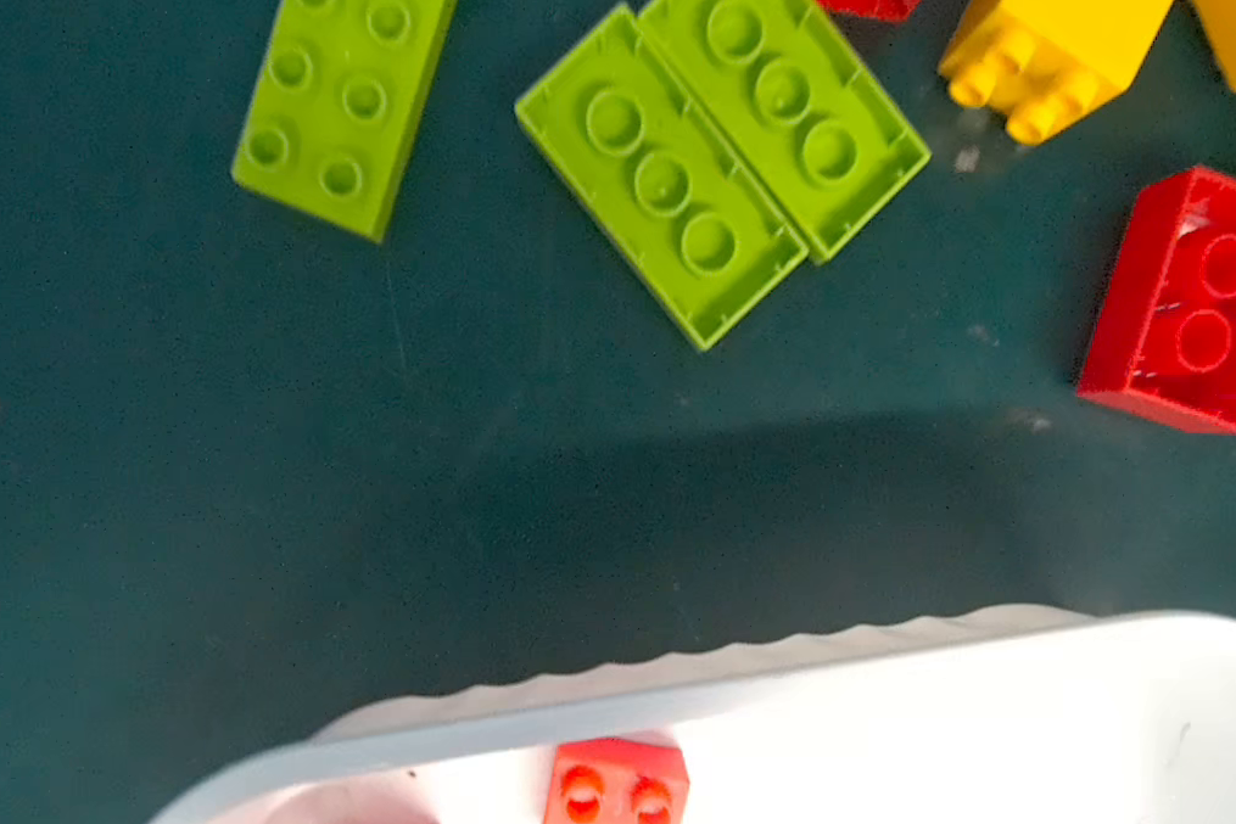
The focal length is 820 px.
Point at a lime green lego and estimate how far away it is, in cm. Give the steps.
Position in the image: (750, 43)
Edge pixels: (723, 131), (844, 39)
Size in the image = √((844 - 723)² + (131 - 39)²) = 152 px
Actual size ≈ 3.1 cm
Depth = focal length · actual size / size in the image = 820 · 3.1 / 152 = 16.7 cm
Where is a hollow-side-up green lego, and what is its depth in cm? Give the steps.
Position in the image: (628, 139)
Edge pixels: (600, 225), (718, 134)
Size in the image = √((718 - 600)² + (225 - 134)²) = 149 px
Actual size ≈ 3.3 cm
Depth = focal length · actual size / size in the image = 820 · 3.3 / 149 = 18.2 cm
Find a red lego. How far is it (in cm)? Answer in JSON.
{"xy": [1213, 250], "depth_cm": 18.3}
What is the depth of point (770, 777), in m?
0.206
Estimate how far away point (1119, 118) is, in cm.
19.5
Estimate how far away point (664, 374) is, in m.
0.198
